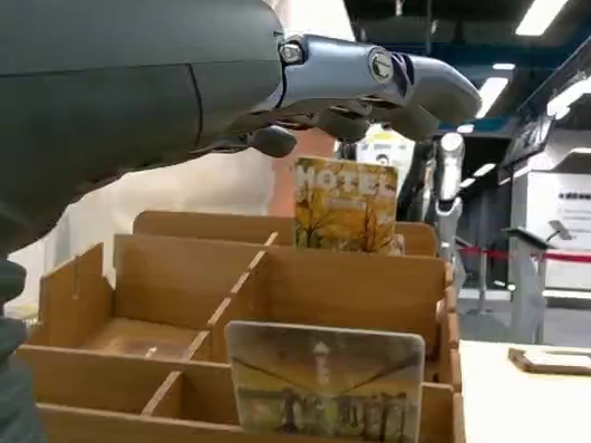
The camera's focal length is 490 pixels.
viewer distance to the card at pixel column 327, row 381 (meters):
0.133
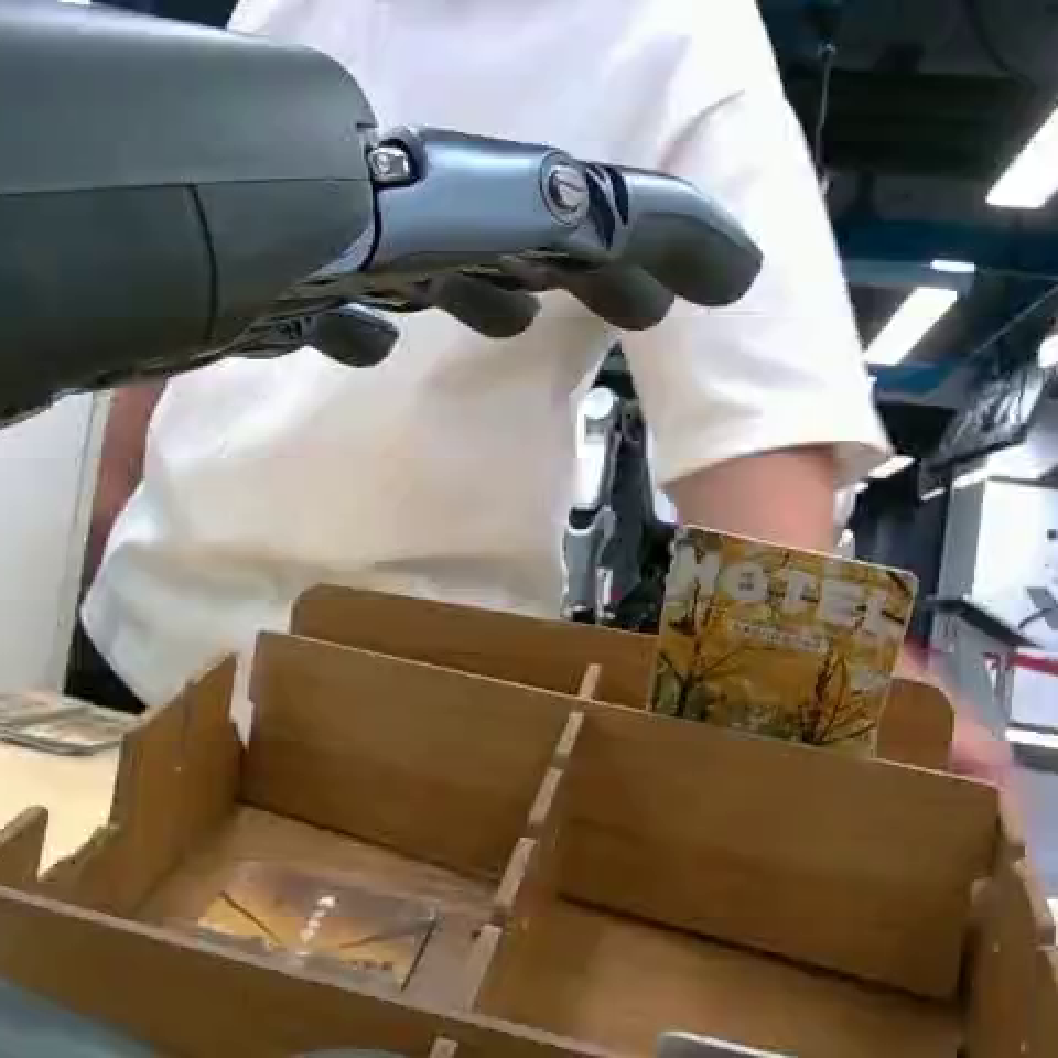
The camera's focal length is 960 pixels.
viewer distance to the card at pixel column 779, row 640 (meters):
0.222
